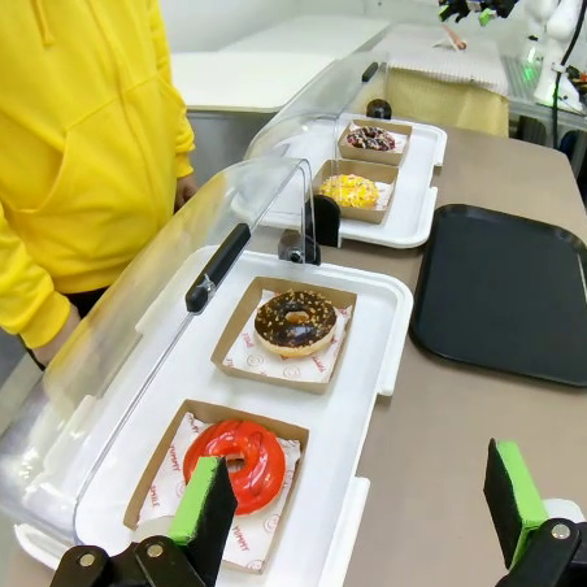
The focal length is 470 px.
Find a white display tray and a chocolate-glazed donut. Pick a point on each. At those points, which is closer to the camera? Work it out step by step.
White display tray: pixel (407, 226), depth ~ 70.4 cm
Chocolate-glazed donut: pixel (298, 321), depth ~ 53.2 cm
Compare the depths: 53.2 < 70.4
Answer: chocolate-glazed donut
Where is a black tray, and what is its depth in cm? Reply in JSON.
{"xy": [505, 299], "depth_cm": 60.8}
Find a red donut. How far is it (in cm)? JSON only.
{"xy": [242, 440], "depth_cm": 40.4}
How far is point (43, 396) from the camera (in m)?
0.272
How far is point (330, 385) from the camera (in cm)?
50.1
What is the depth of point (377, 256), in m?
0.664
